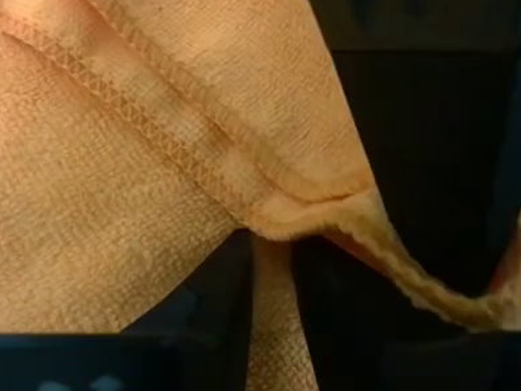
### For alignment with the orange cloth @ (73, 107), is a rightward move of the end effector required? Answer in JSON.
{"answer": false}

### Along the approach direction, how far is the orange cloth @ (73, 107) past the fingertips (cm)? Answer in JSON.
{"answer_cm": 1.4}

